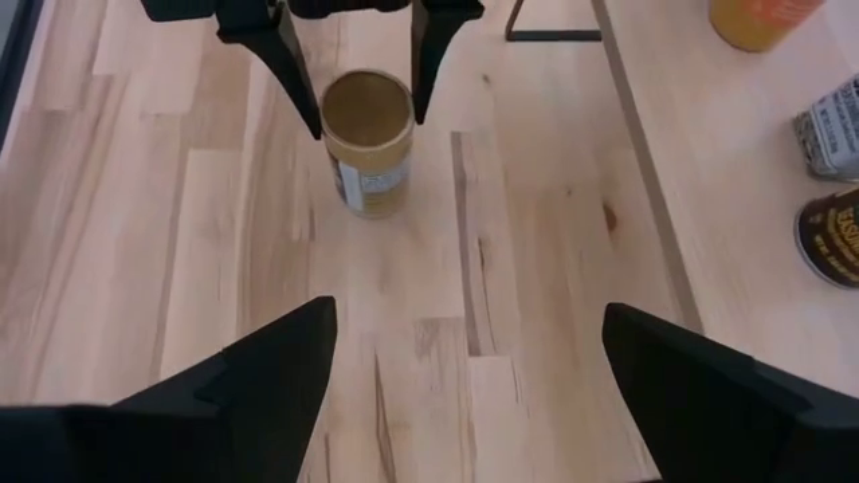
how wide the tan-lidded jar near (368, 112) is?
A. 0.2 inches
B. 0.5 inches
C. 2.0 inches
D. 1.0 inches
C. 2.0 inches
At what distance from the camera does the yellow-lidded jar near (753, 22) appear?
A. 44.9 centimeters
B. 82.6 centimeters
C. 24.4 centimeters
C. 24.4 centimeters
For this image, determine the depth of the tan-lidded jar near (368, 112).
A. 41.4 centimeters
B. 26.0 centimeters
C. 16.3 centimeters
B. 26.0 centimeters
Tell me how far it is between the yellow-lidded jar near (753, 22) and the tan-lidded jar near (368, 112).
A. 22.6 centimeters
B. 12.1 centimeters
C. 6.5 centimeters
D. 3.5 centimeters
A. 22.6 centimeters
